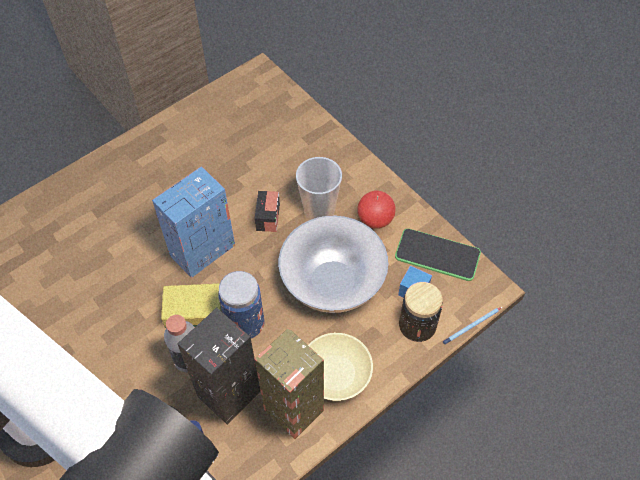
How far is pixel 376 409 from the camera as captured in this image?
1267 mm

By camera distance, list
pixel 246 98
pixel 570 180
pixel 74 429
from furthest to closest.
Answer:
pixel 570 180 → pixel 246 98 → pixel 74 429

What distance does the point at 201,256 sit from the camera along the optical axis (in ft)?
4.501

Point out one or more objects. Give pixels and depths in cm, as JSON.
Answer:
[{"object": "box", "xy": [291, 382], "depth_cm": 107.3}, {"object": "jar", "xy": [420, 311], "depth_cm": 124.3}]

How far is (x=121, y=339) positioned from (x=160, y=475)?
779 mm

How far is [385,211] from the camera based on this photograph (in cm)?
140.3

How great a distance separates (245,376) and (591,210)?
174.2 centimetres

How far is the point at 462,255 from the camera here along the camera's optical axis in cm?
141.0

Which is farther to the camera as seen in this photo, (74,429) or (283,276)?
(283,276)

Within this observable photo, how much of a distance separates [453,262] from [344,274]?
0.644 feet

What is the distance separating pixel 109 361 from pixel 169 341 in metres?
0.157

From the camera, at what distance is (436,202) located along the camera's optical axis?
259.7 cm

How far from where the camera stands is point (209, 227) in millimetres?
1327

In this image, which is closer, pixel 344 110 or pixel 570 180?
pixel 570 180

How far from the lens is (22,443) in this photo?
119.7 centimetres

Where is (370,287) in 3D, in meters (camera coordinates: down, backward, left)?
(0.082, -1.357, -0.087)

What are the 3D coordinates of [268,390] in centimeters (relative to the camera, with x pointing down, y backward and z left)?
(22.2, -115.5, 7.6)

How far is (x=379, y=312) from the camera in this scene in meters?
1.359
